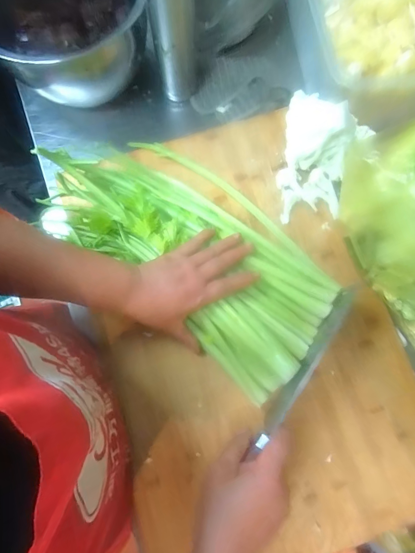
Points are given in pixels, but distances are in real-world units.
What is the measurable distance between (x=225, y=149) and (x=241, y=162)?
3.1cm

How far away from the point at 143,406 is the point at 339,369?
265mm

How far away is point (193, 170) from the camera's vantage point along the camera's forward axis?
0.468m

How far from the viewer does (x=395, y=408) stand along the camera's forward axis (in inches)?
15.93

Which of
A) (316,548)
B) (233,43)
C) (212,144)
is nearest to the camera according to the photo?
(316,548)

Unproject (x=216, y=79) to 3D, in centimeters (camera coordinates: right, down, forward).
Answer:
(1.6, -33.4, 51.8)

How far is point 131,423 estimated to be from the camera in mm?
391

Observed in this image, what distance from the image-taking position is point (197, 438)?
0.384 meters

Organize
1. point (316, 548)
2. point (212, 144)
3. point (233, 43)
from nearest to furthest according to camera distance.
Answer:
point (316, 548), point (212, 144), point (233, 43)

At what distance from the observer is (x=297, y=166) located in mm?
447

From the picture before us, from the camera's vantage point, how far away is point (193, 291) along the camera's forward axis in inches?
14.29

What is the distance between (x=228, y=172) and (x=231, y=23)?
267 mm

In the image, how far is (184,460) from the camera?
387 mm

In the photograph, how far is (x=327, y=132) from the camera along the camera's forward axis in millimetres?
415

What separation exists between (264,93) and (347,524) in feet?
2.005

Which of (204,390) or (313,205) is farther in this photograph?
(313,205)

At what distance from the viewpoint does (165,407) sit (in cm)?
40.1

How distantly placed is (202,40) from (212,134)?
194mm

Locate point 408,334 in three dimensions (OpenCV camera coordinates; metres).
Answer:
(0.268, 0.077, 0.408)

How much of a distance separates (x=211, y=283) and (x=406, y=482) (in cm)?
35.1

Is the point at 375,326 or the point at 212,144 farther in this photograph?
the point at 212,144

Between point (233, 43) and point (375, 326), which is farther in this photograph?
point (233, 43)

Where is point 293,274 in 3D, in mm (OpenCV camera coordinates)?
(115, -3, 409)
